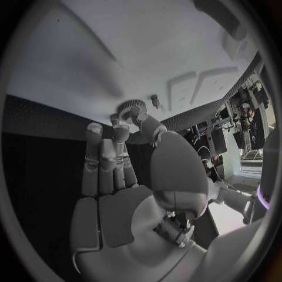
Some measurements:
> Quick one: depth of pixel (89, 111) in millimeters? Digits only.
124
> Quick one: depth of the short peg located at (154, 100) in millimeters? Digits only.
135
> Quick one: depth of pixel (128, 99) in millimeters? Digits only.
131
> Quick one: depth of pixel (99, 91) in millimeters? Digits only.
95
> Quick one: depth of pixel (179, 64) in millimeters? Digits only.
78
